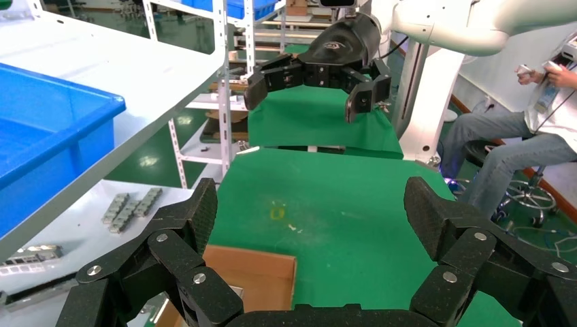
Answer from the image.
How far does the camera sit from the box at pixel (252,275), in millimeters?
532 millimeters
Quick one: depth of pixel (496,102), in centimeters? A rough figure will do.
283 centimeters
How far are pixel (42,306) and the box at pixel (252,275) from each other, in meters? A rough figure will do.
0.44 meters
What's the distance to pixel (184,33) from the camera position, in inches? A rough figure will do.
176 inches
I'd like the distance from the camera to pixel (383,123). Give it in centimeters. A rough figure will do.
132 centimeters
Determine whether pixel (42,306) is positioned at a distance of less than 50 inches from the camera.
Yes
